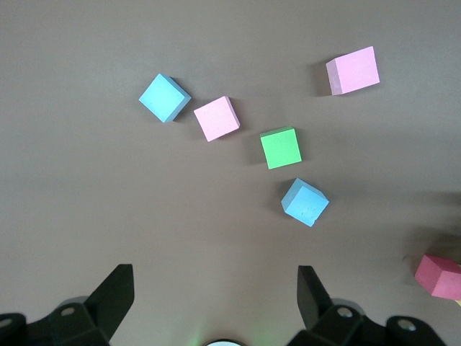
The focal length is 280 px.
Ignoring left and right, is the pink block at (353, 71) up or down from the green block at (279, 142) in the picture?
up
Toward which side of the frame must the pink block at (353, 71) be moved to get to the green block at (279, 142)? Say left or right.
left
